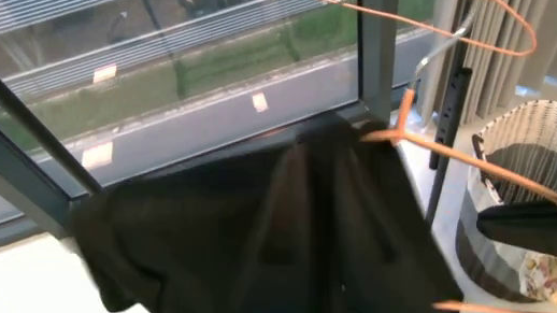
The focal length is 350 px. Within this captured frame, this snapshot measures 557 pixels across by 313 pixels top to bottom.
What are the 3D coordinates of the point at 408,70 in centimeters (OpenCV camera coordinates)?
(60.8, -40.3, 164.4)

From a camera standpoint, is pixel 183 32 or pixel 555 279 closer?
pixel 555 279

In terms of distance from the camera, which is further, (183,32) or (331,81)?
(331,81)

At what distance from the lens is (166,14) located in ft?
3.875

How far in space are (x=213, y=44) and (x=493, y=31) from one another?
1.030m

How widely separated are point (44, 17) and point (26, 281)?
991mm

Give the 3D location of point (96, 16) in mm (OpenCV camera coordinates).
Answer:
(-575, -441, 1118)

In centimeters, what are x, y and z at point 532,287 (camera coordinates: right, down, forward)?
(53.2, 27.5, 71.2)

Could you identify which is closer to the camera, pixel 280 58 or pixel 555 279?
pixel 555 279

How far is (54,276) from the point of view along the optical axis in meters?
1.356

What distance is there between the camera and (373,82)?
4.953 ft

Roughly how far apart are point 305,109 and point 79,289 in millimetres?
1181

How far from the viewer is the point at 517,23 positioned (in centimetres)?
127.5

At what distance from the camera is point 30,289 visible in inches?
52.43

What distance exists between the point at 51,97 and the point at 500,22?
5.356ft

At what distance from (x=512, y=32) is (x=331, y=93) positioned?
0.733 metres

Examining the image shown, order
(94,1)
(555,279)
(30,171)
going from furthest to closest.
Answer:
(30,171), (94,1), (555,279)

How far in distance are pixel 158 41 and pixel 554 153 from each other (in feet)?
4.349

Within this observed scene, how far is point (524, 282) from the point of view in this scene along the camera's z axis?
0.739 meters

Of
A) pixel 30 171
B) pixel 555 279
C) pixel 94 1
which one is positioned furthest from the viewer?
pixel 30 171

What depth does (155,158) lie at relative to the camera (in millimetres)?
1557

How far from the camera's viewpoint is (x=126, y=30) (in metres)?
1.175

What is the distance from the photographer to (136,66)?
1.261 metres
